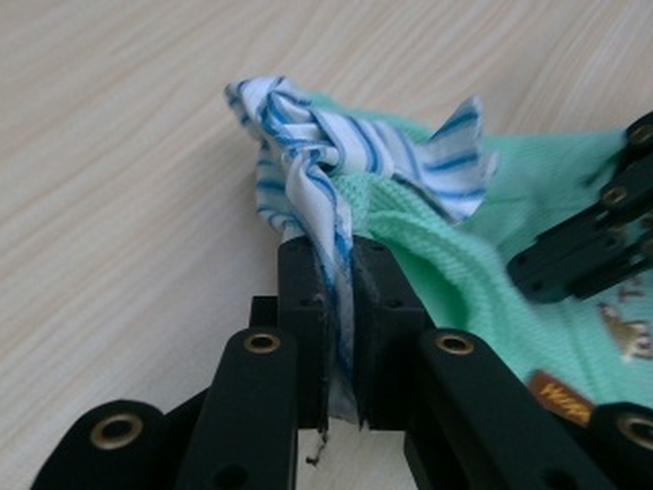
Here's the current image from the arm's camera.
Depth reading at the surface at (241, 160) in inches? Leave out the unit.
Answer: 8
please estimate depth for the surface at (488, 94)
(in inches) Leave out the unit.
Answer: 10
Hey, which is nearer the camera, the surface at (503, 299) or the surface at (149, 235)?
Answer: surface at (503, 299)
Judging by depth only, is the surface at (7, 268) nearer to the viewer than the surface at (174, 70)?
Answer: yes
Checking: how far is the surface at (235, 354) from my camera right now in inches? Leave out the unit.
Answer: 3
